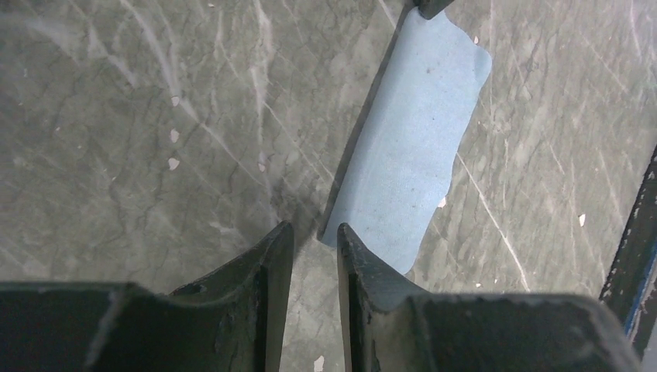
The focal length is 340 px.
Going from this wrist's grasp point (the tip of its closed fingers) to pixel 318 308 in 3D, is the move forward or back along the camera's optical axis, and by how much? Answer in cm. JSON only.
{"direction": "forward", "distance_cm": 1.8}

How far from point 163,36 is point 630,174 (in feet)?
1.255

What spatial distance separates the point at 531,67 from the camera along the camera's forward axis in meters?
0.222

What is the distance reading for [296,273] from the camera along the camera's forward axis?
0.524 ft

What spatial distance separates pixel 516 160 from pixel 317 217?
15.1cm

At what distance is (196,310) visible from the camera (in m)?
0.043

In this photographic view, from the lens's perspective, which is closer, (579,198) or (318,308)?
(318,308)

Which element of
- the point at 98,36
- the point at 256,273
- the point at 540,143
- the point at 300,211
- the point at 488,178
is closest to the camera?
the point at 256,273

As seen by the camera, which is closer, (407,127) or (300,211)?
(300,211)

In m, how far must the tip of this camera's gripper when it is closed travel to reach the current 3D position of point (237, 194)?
0.036

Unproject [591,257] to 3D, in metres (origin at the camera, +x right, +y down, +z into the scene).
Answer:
(0.228, 0.060, 0.286)

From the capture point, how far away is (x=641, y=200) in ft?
1.034

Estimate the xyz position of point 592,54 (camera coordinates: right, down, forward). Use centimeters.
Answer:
(20.2, -10.2, 25.3)

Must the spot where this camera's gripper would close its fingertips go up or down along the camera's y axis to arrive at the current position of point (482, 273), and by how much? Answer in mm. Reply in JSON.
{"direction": "down", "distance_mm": 40}

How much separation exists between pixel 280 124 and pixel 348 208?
0.174 feet

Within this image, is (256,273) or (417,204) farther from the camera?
(417,204)

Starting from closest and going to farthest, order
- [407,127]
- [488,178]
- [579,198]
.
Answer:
[407,127] < [488,178] < [579,198]

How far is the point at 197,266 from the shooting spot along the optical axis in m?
0.139

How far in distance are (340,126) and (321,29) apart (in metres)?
0.045

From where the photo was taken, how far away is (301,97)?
15.2cm

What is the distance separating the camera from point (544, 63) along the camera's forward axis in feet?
0.748

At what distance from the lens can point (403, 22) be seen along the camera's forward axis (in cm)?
17.2

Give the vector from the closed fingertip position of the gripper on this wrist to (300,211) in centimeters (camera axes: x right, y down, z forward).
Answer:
(-0.7, -0.6, 0.8)

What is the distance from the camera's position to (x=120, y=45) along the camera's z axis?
118 millimetres

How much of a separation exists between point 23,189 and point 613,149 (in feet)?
1.271

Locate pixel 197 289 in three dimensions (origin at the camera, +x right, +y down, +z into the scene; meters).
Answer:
(-0.029, 0.023, 0.075)

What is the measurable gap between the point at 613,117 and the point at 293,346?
311mm
